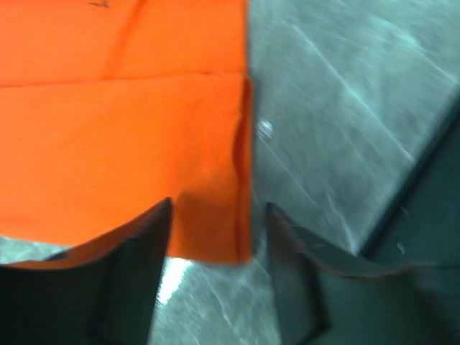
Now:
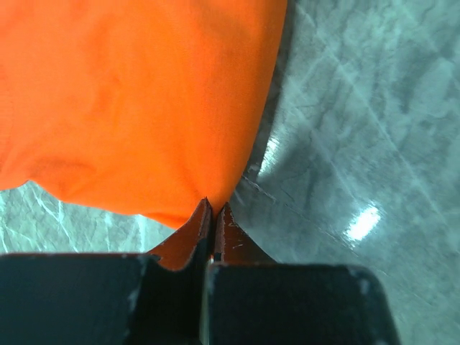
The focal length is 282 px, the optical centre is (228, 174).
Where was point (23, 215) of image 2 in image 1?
out of view
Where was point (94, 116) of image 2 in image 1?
out of view
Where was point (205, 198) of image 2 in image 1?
moved
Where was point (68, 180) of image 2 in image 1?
out of view
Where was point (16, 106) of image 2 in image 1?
out of view
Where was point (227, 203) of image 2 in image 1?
on the gripper
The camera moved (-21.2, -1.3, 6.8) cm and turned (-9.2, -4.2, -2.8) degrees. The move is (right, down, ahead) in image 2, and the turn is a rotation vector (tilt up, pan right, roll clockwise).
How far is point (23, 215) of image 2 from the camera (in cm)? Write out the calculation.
Match in image 1: out of view, so can't triangulate
Depth by eye ≈ 22.2 cm
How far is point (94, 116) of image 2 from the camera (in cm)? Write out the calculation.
Match in image 1: out of view, so can't triangulate
Depth by eye ≈ 18.0 cm
